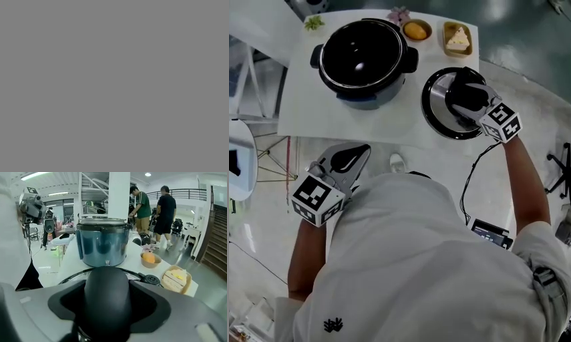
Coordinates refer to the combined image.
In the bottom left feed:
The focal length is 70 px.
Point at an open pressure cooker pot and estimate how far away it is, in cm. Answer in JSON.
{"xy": [102, 242], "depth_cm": 24.5}
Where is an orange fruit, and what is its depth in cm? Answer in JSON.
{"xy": [149, 257], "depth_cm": 33.0}
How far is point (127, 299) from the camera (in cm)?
8.1
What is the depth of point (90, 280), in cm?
9.7
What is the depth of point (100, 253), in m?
0.263
